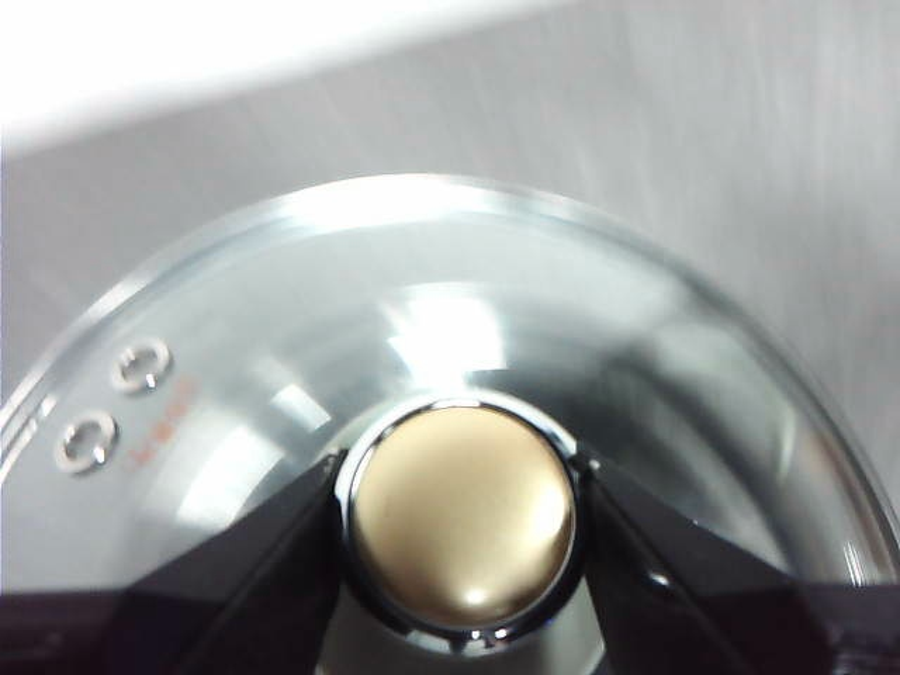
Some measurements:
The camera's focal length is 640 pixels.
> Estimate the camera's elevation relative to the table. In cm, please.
36.7 centimetres.
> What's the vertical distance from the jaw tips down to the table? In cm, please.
24.9 centimetres.
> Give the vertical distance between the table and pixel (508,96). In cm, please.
0.0 centimetres.
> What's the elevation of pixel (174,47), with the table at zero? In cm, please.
4.4 centimetres.
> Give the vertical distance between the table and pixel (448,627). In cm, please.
26.7 centimetres.
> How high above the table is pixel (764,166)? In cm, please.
0.0 centimetres.
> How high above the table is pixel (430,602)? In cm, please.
26.7 centimetres.
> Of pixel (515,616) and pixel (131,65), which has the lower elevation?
Pixel (131,65).
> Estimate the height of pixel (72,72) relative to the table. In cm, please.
4.8 centimetres.
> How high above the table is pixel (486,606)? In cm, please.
26.7 centimetres.
